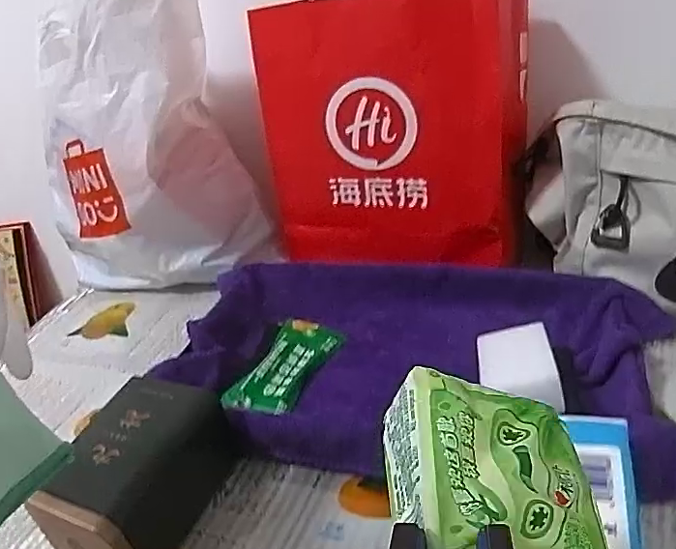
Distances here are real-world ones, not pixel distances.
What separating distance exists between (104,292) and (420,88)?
0.42 m

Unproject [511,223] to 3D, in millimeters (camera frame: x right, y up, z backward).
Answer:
(159, 50, -539)

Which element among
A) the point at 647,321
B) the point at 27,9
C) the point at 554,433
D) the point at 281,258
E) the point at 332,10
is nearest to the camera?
the point at 554,433

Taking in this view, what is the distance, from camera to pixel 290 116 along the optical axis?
1.804 feet

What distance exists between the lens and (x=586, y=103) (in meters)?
0.46

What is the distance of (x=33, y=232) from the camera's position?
92.6 centimetres

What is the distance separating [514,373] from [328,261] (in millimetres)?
285

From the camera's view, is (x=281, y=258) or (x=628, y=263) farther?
(x=281, y=258)

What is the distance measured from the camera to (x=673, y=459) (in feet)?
1.00

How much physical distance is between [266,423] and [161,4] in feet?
1.27

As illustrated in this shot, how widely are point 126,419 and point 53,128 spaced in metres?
0.36

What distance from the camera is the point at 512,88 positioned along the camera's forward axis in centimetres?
49.2

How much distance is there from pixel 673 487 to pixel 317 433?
0.22 metres

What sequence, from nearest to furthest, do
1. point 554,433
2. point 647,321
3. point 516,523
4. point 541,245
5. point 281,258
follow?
point 516,523 < point 554,433 < point 647,321 < point 541,245 < point 281,258

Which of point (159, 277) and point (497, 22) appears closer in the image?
point (497, 22)

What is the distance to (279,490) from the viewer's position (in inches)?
14.16

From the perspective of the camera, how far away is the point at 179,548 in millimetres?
328

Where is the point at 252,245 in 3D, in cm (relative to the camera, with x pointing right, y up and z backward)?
(-8.9, 3.2, -62.2)

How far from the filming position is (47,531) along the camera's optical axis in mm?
307

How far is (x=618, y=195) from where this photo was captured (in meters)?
0.46

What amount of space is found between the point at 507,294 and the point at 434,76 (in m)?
0.20

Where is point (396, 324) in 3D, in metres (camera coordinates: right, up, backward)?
(0.049, -0.042, -0.503)

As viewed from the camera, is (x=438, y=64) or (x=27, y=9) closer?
(x=438, y=64)
